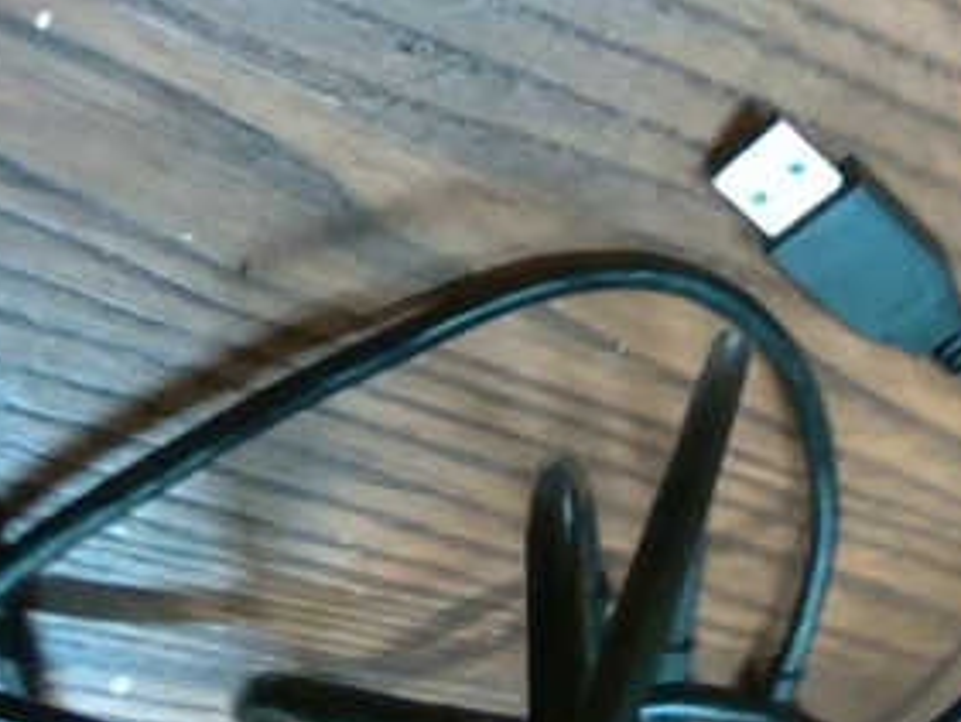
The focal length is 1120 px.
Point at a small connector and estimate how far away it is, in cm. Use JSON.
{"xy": [853, 244], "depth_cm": 14.7}
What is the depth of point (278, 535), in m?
0.147
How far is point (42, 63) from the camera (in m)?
0.110
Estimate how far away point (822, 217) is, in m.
0.143
